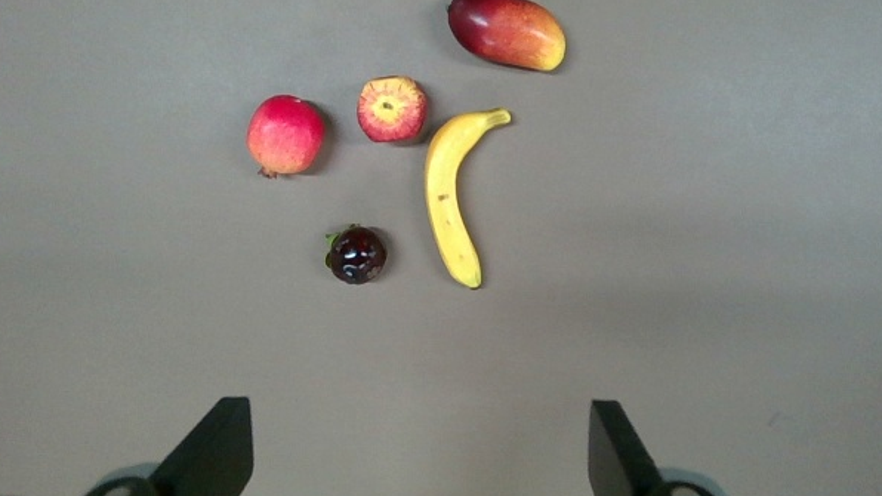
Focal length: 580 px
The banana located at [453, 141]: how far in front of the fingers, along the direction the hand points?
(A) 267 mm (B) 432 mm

(B)

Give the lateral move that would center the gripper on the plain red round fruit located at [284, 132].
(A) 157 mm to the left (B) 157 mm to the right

(A)

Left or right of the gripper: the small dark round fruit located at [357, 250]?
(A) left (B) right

(A)

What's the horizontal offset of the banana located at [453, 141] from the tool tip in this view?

7 mm to the right

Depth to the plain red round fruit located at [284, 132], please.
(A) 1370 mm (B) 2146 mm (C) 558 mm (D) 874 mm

(C)

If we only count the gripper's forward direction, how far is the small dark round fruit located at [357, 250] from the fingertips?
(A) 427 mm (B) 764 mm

(A)

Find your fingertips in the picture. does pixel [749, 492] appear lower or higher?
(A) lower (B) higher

(A)

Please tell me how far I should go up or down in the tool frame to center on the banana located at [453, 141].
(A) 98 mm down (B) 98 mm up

(B)

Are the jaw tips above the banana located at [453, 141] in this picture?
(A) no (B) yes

(A)

